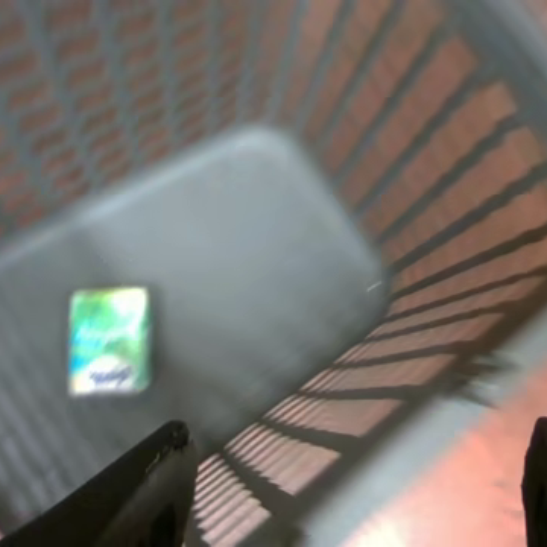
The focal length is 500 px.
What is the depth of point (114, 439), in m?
0.376
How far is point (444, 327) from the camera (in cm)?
28.8
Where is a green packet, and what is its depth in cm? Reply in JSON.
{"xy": [108, 310], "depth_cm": 38.6}
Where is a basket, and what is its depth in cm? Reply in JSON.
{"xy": [348, 167], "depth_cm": 43.7}
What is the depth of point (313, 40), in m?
0.370
